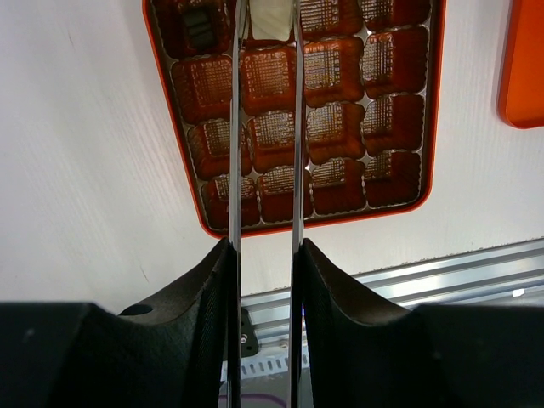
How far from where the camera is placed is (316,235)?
13.28 inches

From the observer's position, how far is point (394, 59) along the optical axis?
0.229 metres

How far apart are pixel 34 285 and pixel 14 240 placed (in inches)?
2.20

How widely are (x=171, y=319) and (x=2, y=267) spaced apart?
1.233 feet

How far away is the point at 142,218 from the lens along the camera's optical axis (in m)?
0.318

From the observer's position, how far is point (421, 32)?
0.216 m

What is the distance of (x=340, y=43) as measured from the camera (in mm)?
220

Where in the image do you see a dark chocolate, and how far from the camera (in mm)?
(200, 17), 216 mm

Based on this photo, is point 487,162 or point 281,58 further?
point 487,162

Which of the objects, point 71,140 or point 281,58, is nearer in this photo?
point 281,58

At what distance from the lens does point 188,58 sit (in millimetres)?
217

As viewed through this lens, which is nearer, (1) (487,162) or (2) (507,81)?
(2) (507,81)

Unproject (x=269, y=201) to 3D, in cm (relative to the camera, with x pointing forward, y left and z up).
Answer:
(26.7, 0.3, 0.3)

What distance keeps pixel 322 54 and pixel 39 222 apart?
0.295 metres

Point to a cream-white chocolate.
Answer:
(271, 18)

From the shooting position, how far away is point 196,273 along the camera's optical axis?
0.102 m

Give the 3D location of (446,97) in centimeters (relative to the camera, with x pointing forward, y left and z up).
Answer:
(28.2, -14.8, 9.3)

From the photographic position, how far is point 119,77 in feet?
0.857

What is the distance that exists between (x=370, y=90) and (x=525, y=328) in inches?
8.88
